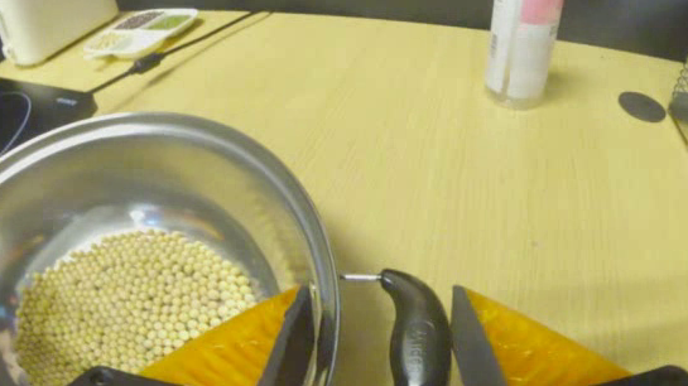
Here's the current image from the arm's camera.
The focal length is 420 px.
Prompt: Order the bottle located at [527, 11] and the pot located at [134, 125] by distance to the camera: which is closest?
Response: the pot

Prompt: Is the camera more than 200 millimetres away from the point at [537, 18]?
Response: yes

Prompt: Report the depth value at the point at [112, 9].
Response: 60.7 centimetres

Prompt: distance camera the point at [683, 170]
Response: 26.8 centimetres

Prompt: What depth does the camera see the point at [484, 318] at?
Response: 12.6 centimetres

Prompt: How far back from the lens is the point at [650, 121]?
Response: 31.8 centimetres

